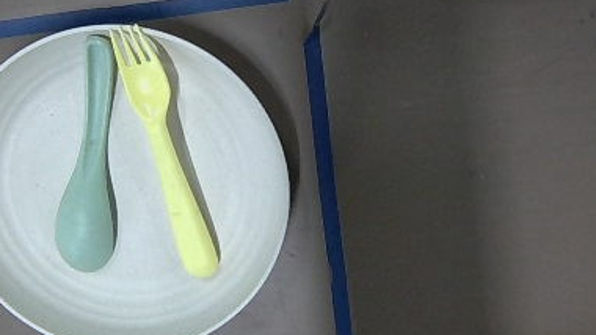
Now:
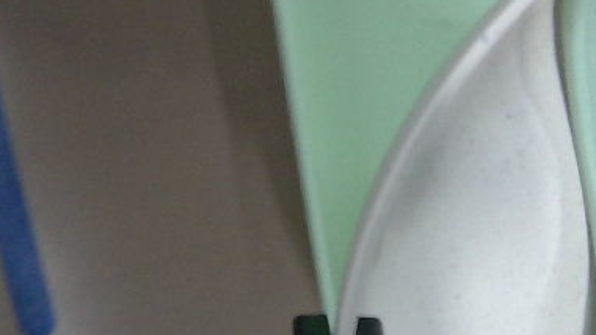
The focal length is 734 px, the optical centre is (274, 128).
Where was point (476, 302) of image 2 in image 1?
out of view
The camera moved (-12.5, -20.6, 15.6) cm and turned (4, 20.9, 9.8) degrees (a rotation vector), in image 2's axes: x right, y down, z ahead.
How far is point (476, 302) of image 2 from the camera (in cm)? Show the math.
In image 1: out of view, so can't triangulate
Depth by eye ≈ 18.2 cm
